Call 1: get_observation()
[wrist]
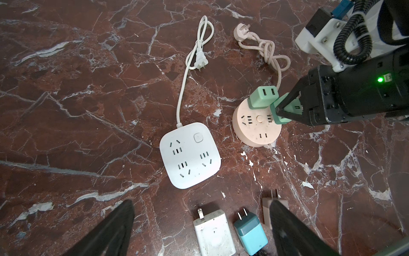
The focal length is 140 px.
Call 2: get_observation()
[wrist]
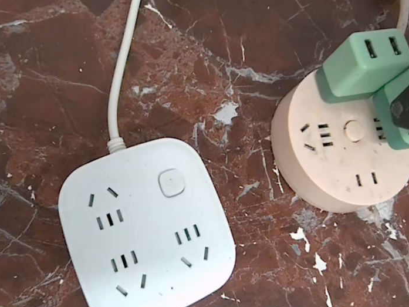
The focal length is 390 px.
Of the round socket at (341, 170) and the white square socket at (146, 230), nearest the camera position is the white square socket.
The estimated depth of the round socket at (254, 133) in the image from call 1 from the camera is 290 millimetres.
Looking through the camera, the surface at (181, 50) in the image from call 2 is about 314 millimetres away.
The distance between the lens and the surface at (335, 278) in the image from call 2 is 295 millimetres.
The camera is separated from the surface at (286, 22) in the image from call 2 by 348 millimetres.
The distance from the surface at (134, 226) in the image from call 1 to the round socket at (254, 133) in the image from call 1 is 266 millimetres.
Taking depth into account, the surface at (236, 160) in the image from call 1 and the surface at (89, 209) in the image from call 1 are 272 millimetres apart.
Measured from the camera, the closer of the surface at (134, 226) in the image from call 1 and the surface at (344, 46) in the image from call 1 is the surface at (344, 46) in the image from call 1.
